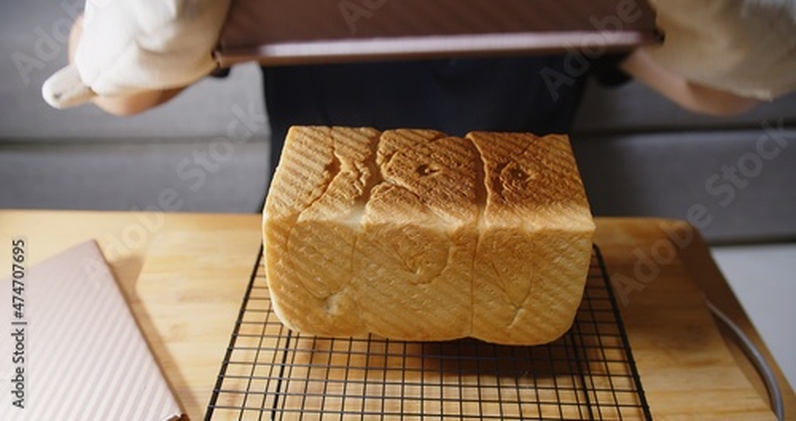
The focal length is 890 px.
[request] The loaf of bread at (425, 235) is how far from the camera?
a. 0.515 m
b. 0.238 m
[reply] a. 0.515 m
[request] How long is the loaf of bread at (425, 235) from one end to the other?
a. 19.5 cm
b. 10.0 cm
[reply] a. 19.5 cm
